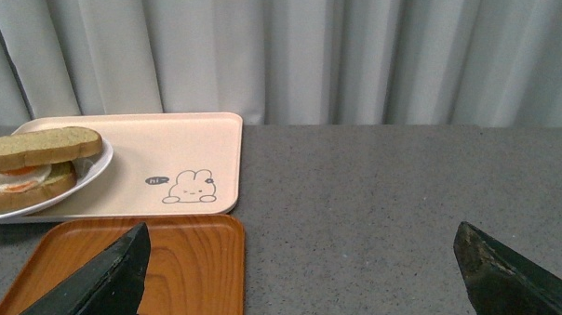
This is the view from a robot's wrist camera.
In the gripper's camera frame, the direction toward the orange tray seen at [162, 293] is down.
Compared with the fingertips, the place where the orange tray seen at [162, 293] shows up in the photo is lower.
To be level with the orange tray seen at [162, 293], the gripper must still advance 15.8 cm.
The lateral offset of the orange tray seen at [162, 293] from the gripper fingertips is 10.6 cm left.
